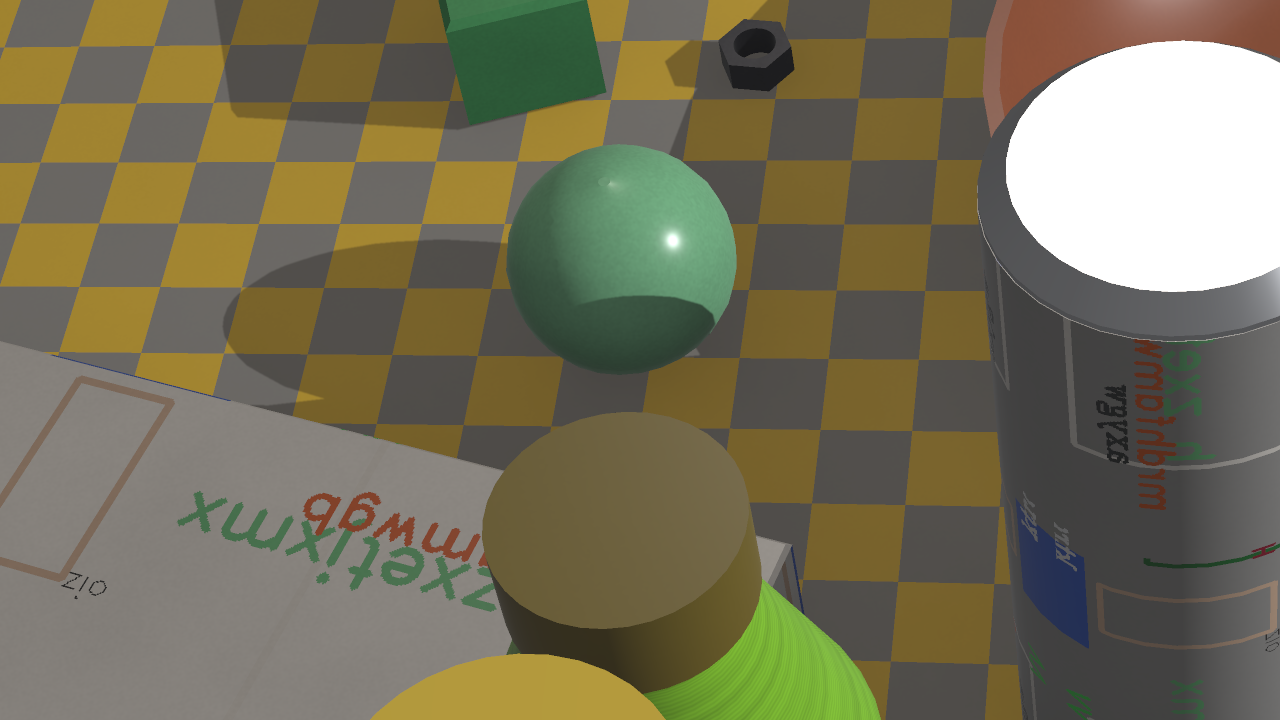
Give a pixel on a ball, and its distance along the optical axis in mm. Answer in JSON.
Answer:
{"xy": [621, 259], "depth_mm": 553}

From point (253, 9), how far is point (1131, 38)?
184mm

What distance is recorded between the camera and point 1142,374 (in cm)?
41.2

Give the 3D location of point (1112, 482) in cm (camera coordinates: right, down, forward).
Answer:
(6.4, 1.7, 43.2)

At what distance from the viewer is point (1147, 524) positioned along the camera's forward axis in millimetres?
437

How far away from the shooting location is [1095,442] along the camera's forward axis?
0.427 meters

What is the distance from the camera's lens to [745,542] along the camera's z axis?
35.0 cm

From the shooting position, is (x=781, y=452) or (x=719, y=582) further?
(x=781, y=452)

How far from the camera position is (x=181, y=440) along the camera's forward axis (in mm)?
552

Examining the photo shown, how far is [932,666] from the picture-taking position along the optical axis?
1.751 feet

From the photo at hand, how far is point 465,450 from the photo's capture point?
578 mm

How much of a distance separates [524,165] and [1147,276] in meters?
0.234

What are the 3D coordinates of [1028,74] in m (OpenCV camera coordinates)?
(0.071, -0.052, 0.578)

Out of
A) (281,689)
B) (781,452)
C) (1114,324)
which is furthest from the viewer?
(781,452)

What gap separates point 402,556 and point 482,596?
0.055 feet

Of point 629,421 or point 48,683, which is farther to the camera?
point 48,683

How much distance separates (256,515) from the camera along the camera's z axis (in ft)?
1.769

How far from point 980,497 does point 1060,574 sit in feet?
0.319
